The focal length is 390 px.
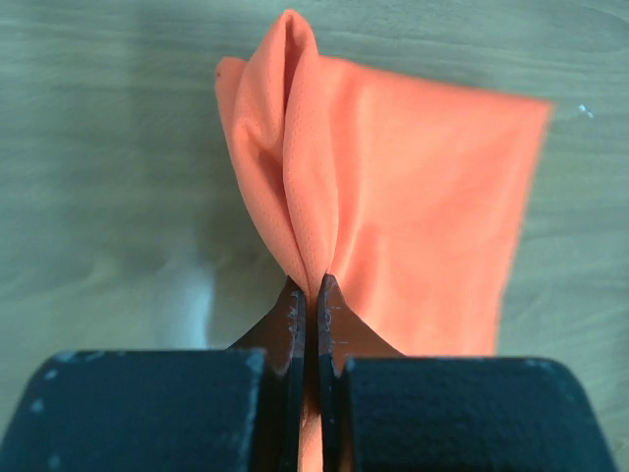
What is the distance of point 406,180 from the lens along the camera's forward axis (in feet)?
0.774

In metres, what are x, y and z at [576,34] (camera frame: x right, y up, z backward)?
(0.190, 0.142, -0.274)

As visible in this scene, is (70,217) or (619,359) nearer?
(70,217)

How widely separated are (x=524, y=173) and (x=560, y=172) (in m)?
0.047

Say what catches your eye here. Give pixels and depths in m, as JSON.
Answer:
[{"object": "orange t-shirt", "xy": [413, 197], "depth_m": 0.241}]

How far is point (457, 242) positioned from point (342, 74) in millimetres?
136

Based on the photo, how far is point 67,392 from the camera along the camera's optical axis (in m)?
0.032

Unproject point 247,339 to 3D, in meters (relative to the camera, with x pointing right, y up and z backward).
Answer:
(-0.015, -0.024, -0.086)

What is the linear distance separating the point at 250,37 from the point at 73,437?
21.1 cm

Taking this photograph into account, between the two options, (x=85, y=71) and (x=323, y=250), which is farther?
(x=85, y=71)

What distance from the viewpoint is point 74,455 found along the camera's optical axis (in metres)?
0.029

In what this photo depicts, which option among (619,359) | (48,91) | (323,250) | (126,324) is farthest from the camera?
(619,359)

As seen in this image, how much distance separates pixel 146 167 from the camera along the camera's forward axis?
7.85 inches

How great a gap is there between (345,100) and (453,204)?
4.05 inches

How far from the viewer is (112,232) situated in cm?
20.0

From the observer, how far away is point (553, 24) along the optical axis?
26.6 centimetres

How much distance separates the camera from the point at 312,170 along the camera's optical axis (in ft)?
0.450

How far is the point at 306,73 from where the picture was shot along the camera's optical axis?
13.8cm
